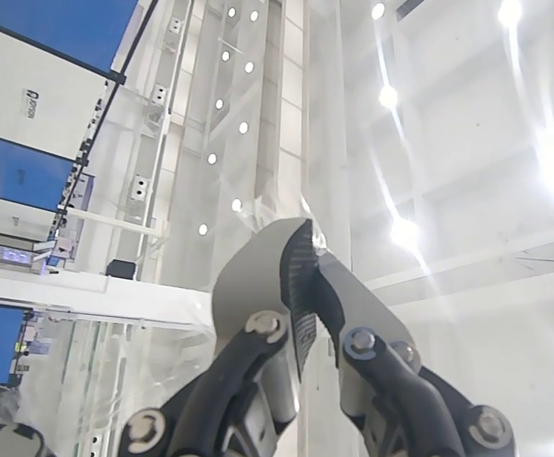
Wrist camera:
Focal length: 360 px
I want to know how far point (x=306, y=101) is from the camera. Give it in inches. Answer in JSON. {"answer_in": 344.9}
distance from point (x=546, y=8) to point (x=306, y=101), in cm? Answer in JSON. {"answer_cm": 508.7}
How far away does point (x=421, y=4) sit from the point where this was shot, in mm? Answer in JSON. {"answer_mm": 7138}
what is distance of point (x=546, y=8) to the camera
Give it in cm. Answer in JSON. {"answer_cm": 519.5}
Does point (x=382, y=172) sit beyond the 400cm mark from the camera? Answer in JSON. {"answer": true}
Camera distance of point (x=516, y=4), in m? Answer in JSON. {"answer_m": 5.566}
